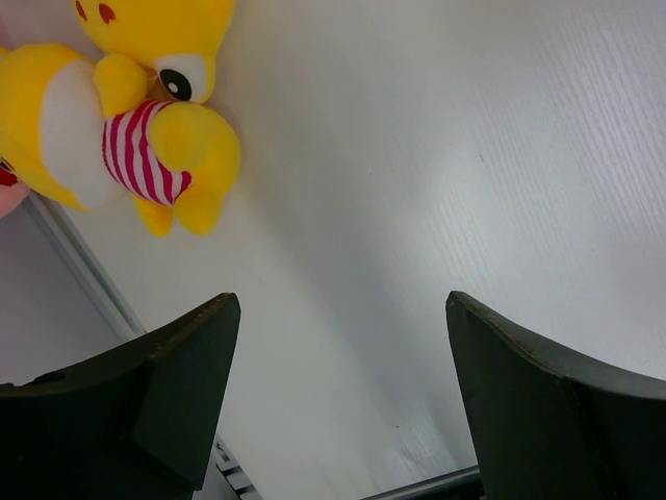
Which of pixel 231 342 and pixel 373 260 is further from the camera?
pixel 373 260

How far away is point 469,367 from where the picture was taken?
122mm

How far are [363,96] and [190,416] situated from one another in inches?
10.42

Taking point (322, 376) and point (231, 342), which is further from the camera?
point (322, 376)

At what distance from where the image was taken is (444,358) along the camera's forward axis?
1.200 feet

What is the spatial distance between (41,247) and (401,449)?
0.409m

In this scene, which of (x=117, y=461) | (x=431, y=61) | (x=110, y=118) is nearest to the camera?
(x=117, y=461)

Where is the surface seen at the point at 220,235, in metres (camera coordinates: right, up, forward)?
(-0.104, 0.013, 0.359)

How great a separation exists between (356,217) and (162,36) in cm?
18.4

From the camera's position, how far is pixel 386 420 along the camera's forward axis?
0.395 meters

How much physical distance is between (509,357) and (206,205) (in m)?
0.247

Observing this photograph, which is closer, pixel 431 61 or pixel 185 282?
pixel 431 61

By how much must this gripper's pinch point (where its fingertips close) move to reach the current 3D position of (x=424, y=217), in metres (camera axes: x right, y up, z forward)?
(0.068, 0.046, 0.180)

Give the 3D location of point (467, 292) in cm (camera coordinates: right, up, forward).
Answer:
(11.0, -3.5, 34.4)

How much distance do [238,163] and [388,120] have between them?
0.120 m

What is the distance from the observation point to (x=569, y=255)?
323 millimetres

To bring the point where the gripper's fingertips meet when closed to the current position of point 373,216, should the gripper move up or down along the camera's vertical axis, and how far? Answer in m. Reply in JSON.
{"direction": "up", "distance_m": 0.048}

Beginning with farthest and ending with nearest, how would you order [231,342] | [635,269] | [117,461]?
1. [635,269]
2. [231,342]
3. [117,461]

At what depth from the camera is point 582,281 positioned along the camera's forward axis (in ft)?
1.075

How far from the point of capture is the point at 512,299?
1.116ft

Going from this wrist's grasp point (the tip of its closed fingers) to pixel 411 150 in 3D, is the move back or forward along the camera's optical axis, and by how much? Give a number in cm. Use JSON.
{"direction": "forward", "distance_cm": 16.6}

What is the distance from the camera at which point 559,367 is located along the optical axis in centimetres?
8.0

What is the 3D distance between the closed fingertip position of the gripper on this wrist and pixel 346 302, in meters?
0.215

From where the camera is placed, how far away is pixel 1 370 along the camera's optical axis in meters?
0.341

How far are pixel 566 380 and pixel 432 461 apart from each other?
384mm

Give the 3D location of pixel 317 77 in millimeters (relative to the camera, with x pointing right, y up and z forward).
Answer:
(-16, 131, 308)

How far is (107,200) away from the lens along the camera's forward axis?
314mm
